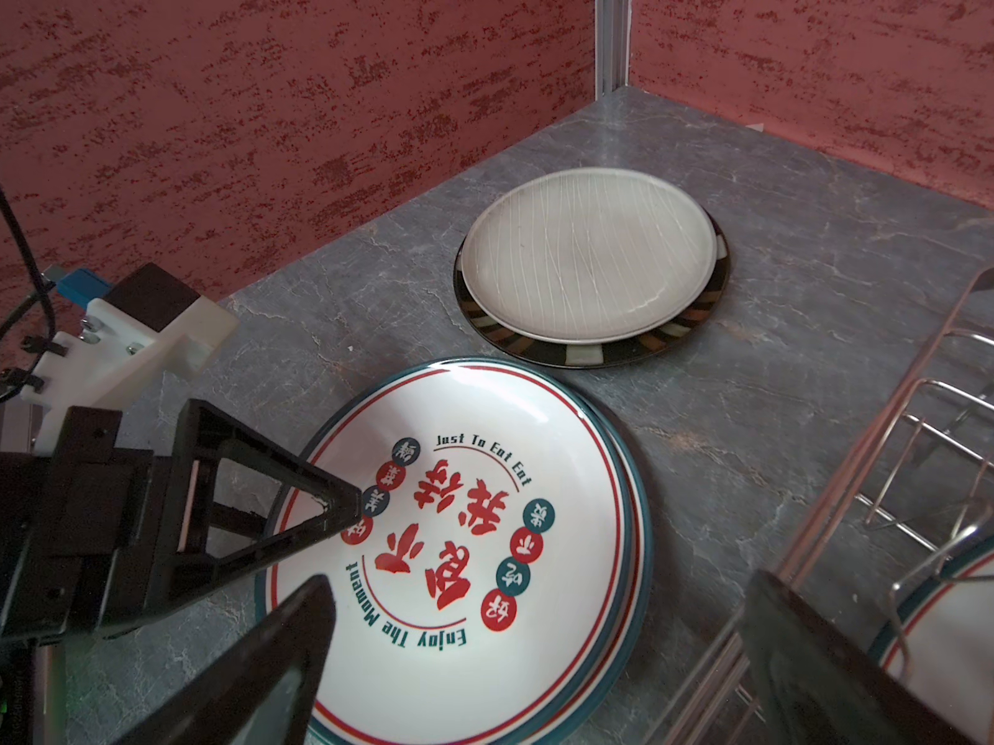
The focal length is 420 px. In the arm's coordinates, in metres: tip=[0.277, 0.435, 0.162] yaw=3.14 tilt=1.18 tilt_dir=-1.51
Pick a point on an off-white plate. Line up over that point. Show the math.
Off-white plate: at (971, 624)
Going straight down, the gripper lands at: (568, 672)
Gap right in the picture ≈ 0.166 m
Gap up in the picture ≈ 0.010 m
Picture right, in the arm's axes = (cos(yaw), sin(yaw)) = (cos(3.14), sin(3.14)) = (-1.000, 0.002)
Picture up, in the arm's axes = (-sin(yaw), cos(yaw)) = (-0.002, -1.000)
Move = gap right × picture right + gap up × picture up = 0.166 × (-1.000, 0.002) + 0.010 × (-0.002, -1.000) = (-0.166, -0.010) m
New position = tip + move = (0.277, 0.435) + (-0.166, -0.010) = (0.111, 0.425) m
Distance to move = √((-0.166)² + (-0.010)²) = 0.166 m
Lined up to begin with (within 0.02 m)? 0.166 ≥ 0.02, so no
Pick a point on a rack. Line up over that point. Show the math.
Rack: at (980, 423)
Going straight down, the gripper lands at: (568, 672)
Gap right in the picture ≈ 0.254 m
Gap up in the picture ≈ 0.113 m
Picture right, in the arm's axes = (cos(yaw), sin(yaw)) = (cos(3.14), sin(3.14)) = (-1.000, 0.002)
Picture up, in the arm's axes = (-sin(yaw), cos(yaw)) = (-0.002, -1.000)
Move = gap right × picture right + gap up × picture up = 0.254 × (-1.000, 0.002) + 0.113 × (-0.002, -1.000) = (-0.254, -0.112) m
New position = tip + move = (0.277, 0.435) + (-0.254, -0.112) = (0.023, 0.323) m
Distance to move = √((-0.254)² + (-0.112)²) = 0.278 m
Lined up to begin with (within 0.02 m)? 0.278 ≥ 0.02, so no
